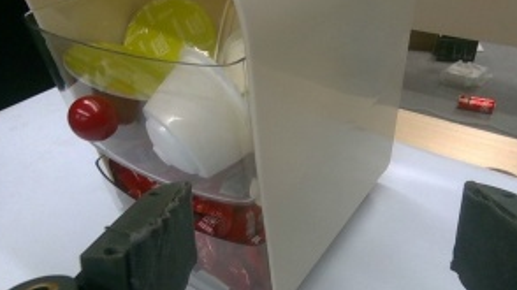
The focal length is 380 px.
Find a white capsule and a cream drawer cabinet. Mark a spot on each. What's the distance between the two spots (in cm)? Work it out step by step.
White capsule: at (201, 129), depth ≈ 14.3 cm
Cream drawer cabinet: at (317, 99), depth ≈ 16.0 cm
Gap in the image plane ≈ 4.7 cm
Depth gap = 16.0 - 14.3 = 1.7 cm
Total distance = √(gap in the image plane² + depth gap²) = √(4.7² + 1.7²) = 5.0 cm
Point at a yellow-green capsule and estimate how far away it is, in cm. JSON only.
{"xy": [167, 20], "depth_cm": 20.9}
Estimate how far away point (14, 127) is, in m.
0.411
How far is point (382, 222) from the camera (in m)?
0.282
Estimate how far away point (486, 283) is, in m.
0.087
